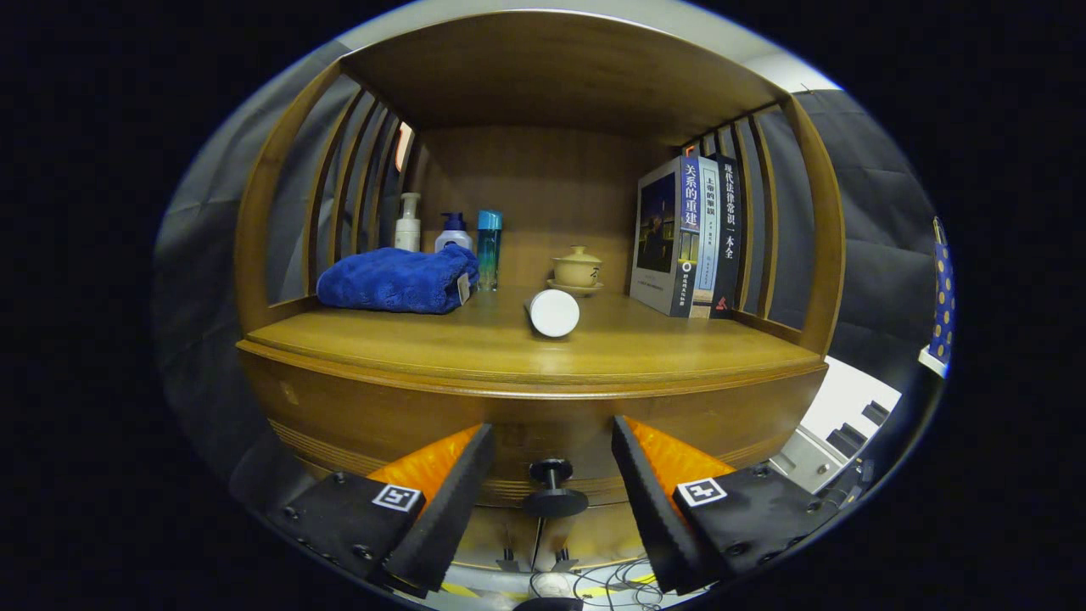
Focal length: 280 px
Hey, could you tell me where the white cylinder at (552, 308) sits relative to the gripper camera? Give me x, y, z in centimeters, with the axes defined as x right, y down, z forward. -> 0.2, -0.7, 22.1
